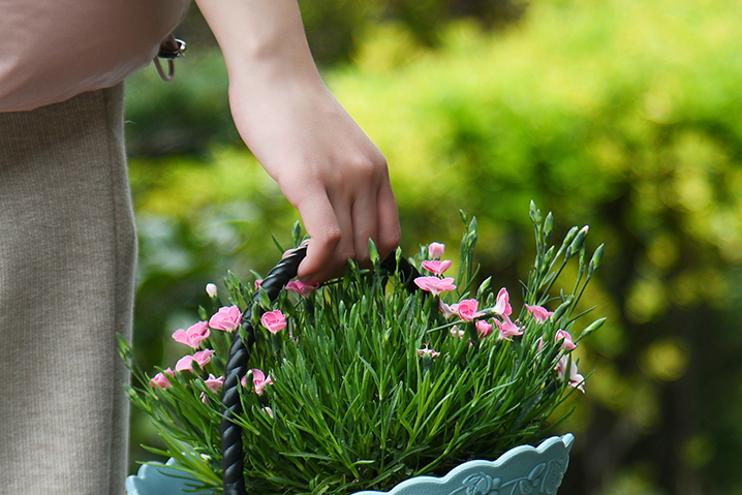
The planter handle grip lies at roughly 0.895 meters from the camera.
From the lens, pixel (30, 75) is about 0.851 meters away.
The grass-like foliage seen at (374, 373) lies at roughly 0.908 meters from the camera.
From the lens, pixel (496, 306) is about 0.957 meters away.
In camera coordinates, pixel (548, 335) has a depth of 0.956 meters.
